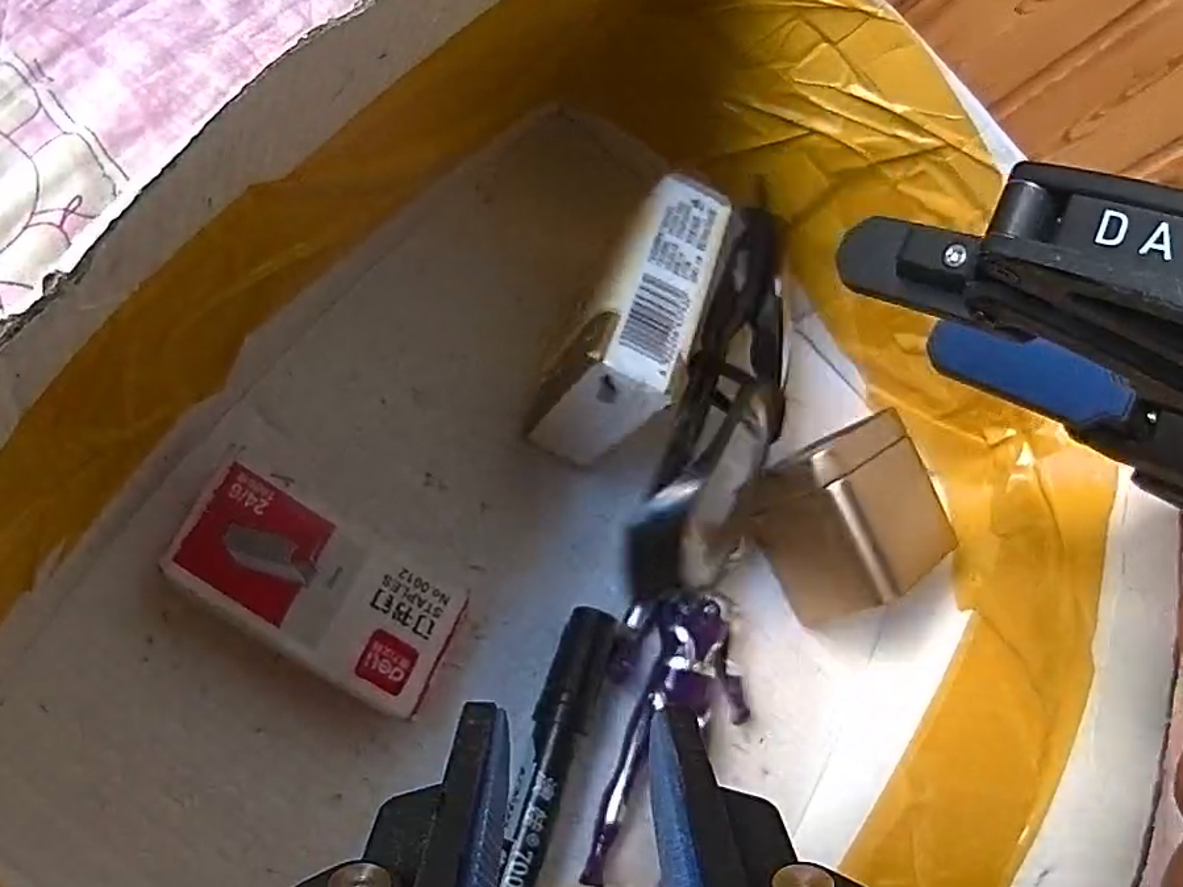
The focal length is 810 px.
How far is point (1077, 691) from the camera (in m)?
0.19
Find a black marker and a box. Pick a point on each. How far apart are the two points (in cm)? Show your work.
Black marker: pixel (570, 690), depth ≈ 21.6 cm
Box: pixel (615, 374), depth ≈ 19.8 cm
Gap in the image plane ≈ 8.3 cm
Depth gap = 21.6 − 19.8 = 1.8 cm
Straight-line distance = √(gap in the image plane² + depth gap²) = √(8.3² + 1.8²) = 8.5 cm
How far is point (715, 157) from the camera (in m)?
0.26
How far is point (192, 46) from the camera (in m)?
0.21
